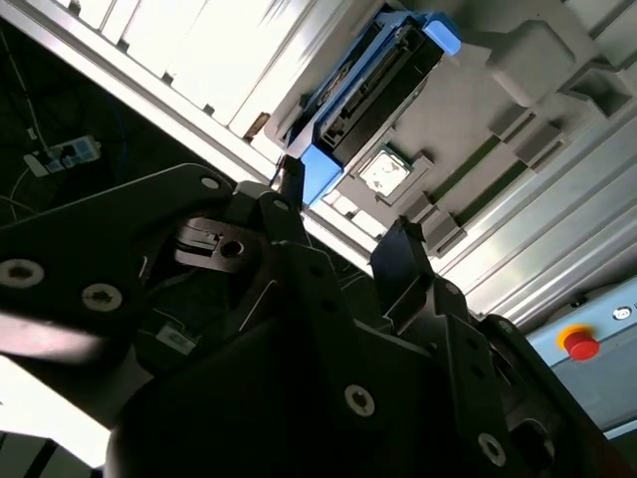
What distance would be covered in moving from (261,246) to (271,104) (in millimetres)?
255

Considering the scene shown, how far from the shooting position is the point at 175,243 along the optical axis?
9.7cm

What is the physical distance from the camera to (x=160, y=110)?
0.332 m

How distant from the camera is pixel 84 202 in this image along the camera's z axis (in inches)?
3.10

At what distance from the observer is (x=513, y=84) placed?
0.183 meters

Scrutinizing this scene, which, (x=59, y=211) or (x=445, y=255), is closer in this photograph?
(x=59, y=211)

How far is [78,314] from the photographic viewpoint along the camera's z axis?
0.059 metres

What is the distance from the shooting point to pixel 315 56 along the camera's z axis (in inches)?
12.10

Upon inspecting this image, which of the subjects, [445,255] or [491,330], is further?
[445,255]

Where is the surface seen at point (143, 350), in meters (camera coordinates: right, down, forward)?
(-0.032, 0.021, 0.072)

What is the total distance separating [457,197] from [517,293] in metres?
0.148

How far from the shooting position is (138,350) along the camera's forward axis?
2.79 inches

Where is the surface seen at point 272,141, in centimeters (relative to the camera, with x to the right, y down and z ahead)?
(-3.9, -8.2, 34.0)

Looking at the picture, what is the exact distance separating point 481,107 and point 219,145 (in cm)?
22.6

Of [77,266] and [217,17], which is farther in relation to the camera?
[217,17]

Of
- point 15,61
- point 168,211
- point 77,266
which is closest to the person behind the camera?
point 77,266

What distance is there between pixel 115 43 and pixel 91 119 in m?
0.997

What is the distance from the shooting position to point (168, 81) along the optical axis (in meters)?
0.322

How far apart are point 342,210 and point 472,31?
186 millimetres

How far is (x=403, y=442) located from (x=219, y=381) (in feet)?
0.109

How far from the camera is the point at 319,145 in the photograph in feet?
0.621

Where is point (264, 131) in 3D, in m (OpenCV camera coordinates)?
(-0.045, -0.089, 0.335)

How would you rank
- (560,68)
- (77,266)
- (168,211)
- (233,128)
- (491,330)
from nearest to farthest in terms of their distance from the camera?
(77,266) < (168,211) < (491,330) < (560,68) < (233,128)
